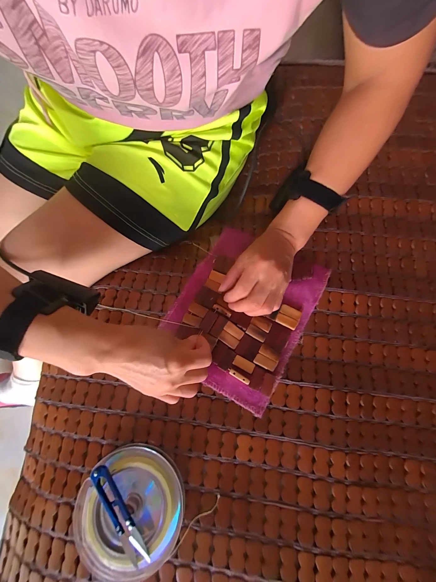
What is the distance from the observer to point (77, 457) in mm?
276

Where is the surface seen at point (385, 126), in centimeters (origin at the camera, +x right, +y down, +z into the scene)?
(17.7, -17.4, 24.0)

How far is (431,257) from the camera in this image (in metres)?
0.34

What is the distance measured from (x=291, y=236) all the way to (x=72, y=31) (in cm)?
27.1

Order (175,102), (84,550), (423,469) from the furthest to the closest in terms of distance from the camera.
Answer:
(423,469) > (84,550) > (175,102)

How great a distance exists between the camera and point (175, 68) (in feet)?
0.61

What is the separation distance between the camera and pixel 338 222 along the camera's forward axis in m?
0.36

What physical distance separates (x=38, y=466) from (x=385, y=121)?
0.57 meters

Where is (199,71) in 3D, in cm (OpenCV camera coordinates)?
(-1.5, -18.4, 19.1)

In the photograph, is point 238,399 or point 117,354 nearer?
point 117,354

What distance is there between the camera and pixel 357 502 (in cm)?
25.5

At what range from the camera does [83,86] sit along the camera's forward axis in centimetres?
21.0

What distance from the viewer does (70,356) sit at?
0.21 meters

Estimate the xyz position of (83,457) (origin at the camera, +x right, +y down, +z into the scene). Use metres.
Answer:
(-0.163, 0.202, 0.274)

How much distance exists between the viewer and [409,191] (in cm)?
36.4

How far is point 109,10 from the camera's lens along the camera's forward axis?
0.15m

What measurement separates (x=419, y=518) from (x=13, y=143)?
73.9cm

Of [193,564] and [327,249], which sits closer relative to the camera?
[193,564]

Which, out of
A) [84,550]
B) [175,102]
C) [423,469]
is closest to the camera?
[175,102]

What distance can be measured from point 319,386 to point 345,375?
1.57 inches

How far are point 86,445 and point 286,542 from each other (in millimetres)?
254

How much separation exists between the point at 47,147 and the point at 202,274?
12.74 inches
